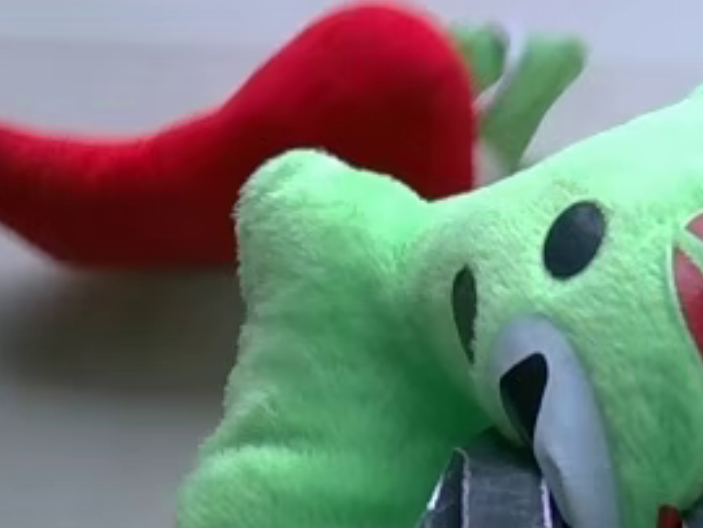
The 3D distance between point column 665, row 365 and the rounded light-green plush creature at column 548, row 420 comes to 1.0 centimeters.
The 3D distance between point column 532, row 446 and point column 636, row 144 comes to 3.2 centimeters.
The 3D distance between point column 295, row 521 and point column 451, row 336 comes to 2.4 centimeters.
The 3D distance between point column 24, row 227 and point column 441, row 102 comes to 9.0 centimeters.
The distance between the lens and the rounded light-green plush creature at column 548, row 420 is 7.7 centimeters.
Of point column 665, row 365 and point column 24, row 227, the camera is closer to point column 665, row 365.
